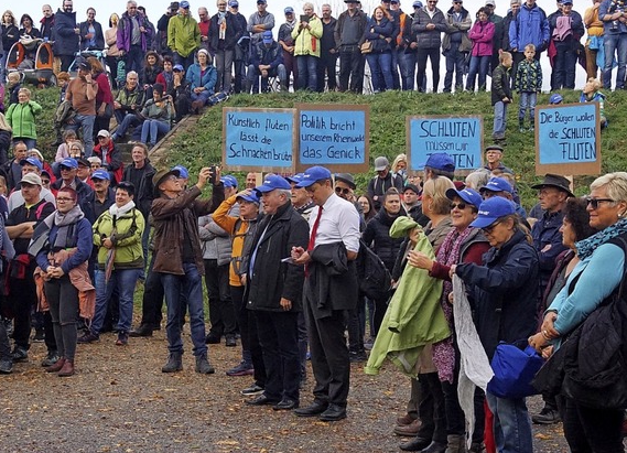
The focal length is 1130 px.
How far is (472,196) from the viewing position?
296 inches

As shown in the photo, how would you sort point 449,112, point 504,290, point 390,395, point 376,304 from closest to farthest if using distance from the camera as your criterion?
point 504,290 < point 390,395 < point 376,304 < point 449,112

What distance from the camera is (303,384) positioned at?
11.0 metres

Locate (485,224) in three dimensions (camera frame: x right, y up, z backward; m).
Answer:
(1.06, 0.01, -7.02)

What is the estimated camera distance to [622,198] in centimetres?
604

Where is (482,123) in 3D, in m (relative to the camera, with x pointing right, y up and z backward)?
(2.27, 1.38, -15.26)

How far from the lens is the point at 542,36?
2281cm

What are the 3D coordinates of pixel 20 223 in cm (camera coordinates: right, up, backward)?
(-325, 4, -1258)

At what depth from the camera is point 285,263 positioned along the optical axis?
9.88 meters

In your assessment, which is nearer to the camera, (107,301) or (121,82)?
(107,301)

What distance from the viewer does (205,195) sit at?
21.1m

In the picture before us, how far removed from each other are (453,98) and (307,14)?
12.4 feet

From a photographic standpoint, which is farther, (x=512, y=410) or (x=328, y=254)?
(x=328, y=254)

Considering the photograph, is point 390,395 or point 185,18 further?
point 185,18

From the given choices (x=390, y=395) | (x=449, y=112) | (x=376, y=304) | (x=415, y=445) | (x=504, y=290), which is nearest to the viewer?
(x=504, y=290)

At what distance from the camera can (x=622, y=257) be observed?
19.3ft

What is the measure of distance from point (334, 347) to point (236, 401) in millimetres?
1372

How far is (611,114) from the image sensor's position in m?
22.2

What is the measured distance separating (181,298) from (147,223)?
518 centimetres

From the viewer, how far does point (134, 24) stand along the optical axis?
26135 mm

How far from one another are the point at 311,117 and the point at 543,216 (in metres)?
5.22

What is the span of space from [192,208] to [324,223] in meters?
2.93

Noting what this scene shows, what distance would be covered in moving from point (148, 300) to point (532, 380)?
27.5 feet
